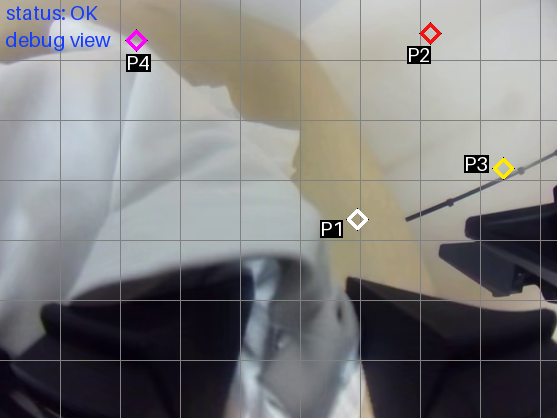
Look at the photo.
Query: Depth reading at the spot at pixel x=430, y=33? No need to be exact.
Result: Around 36 inches
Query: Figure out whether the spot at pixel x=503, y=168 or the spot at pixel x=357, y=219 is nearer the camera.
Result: The spot at pixel x=357, y=219
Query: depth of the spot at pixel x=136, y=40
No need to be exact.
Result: Around 7 inches
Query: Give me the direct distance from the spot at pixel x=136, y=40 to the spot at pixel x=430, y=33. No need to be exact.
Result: Around 50 inches
